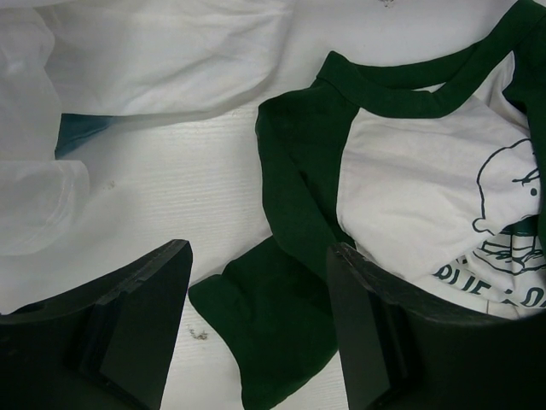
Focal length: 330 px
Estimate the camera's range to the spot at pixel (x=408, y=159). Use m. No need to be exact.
0.27
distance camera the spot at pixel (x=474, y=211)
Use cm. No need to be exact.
25
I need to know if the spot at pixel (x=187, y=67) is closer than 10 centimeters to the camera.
no
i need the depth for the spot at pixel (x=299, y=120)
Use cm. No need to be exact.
30
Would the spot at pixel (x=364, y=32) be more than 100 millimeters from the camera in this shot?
yes
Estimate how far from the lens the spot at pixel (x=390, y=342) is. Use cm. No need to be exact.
7
